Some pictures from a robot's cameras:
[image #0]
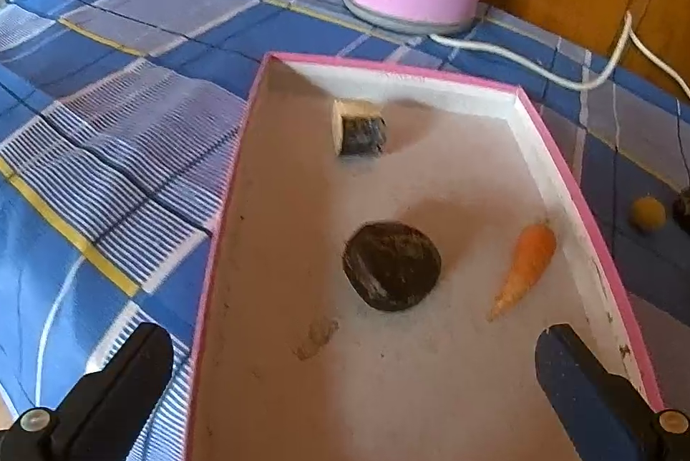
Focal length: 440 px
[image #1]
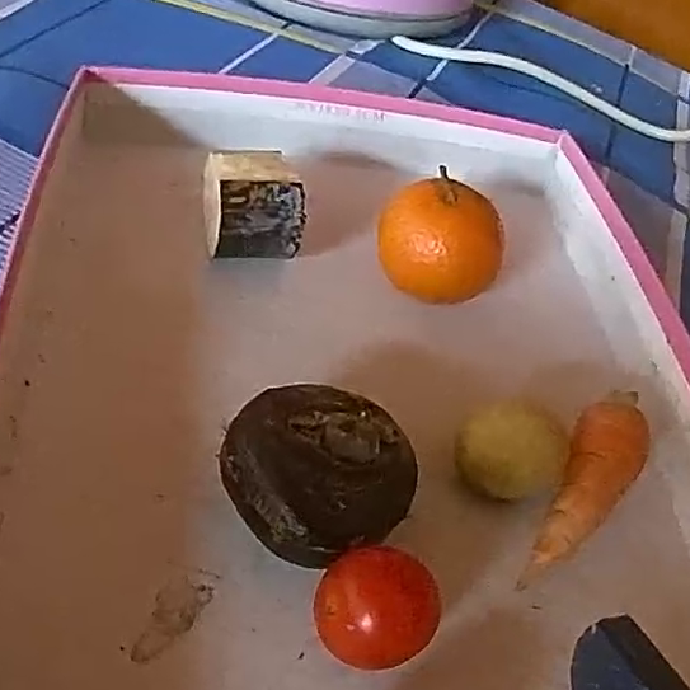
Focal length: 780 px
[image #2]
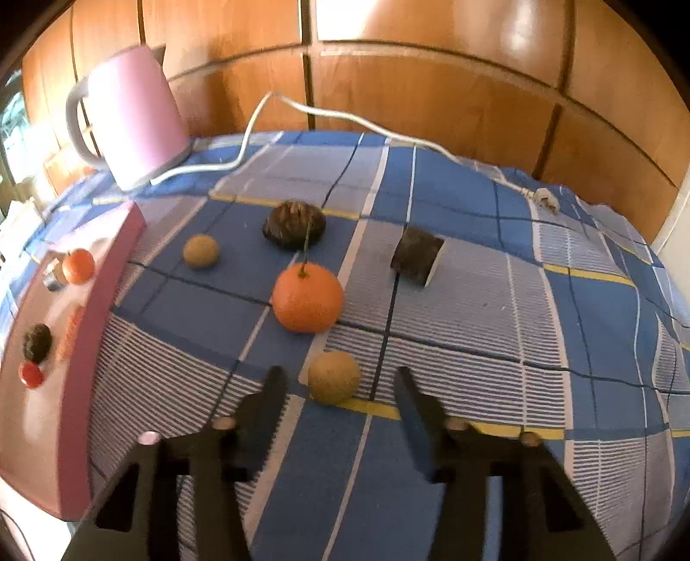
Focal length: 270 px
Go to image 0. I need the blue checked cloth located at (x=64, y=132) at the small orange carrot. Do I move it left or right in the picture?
Right.
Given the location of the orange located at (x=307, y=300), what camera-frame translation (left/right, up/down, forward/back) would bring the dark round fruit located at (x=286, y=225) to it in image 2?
Right: 2.3 centimetres; down: 5.6 centimetres; back: 5.3 centimetres.
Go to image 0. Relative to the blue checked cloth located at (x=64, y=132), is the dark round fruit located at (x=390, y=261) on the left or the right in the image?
Right.
